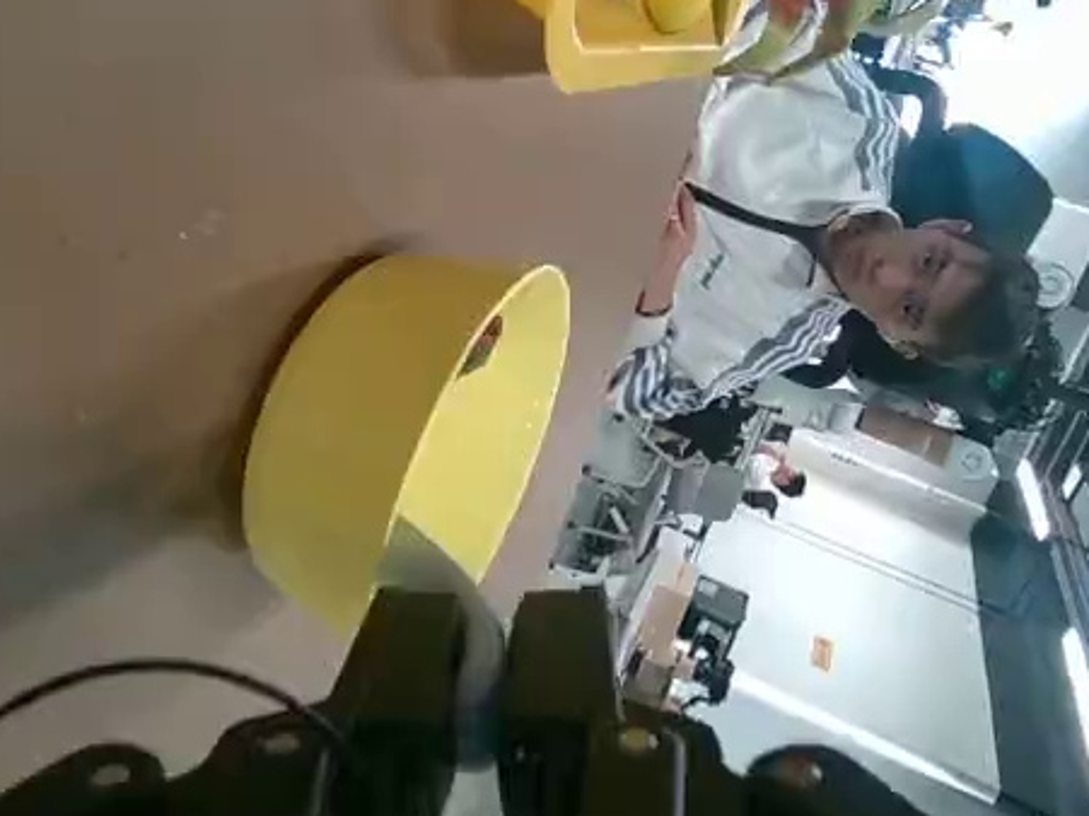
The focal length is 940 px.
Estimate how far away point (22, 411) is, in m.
0.157
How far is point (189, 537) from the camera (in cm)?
22.1
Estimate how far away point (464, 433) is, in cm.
30.3
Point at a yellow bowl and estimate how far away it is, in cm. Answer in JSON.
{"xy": [375, 430], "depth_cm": 20.6}
